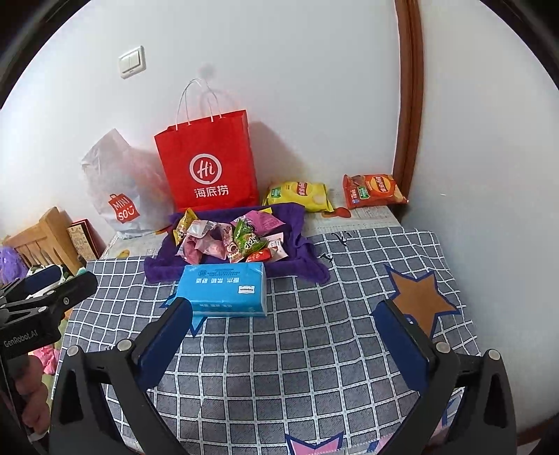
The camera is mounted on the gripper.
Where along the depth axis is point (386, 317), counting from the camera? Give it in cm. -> roughly 9.5 cm
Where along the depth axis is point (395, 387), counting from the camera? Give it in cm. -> roughly 23.4 cm
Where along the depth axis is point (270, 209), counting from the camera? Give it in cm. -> roughly 53.9 cm
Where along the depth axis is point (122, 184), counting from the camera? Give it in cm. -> roughly 43.1 cm
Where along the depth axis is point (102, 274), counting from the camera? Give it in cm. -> roughly 42.8 cm
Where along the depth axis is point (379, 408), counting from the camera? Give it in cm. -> roughly 21.5 cm
